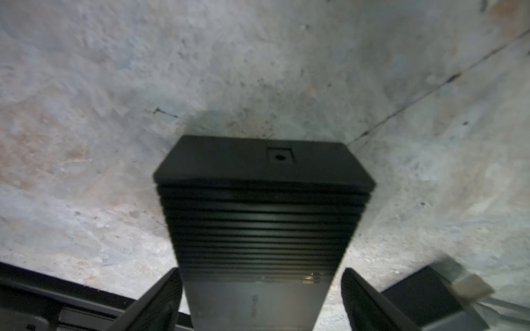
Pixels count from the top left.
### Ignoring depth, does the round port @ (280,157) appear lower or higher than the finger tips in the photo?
Higher

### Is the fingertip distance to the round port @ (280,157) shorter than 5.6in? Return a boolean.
True

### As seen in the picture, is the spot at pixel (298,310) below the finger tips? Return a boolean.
True

